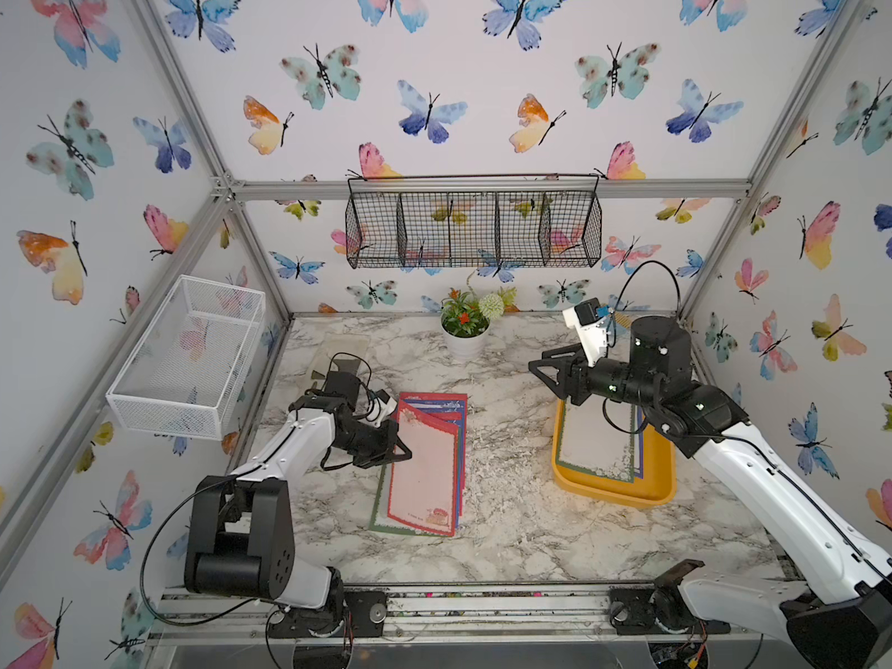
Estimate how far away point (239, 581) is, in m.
0.439
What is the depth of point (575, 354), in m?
0.621
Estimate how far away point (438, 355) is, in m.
1.135
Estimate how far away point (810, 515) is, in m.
0.425
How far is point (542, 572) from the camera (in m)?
0.804
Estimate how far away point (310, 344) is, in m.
1.168
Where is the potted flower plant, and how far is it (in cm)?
(466, 318), 101.6 cm
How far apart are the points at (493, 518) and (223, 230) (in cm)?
89.4
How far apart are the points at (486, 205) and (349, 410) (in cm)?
56.7
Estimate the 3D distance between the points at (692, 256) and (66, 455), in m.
1.320
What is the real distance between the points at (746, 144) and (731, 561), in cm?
85.6
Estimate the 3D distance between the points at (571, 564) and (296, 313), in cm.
100.1
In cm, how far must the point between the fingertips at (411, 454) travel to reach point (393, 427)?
10.1
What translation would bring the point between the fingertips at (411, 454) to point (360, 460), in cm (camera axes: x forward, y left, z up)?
-6.1, 8.8, 0.3
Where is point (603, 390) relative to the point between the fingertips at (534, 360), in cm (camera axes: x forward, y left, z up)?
-8.7, -8.4, -4.1
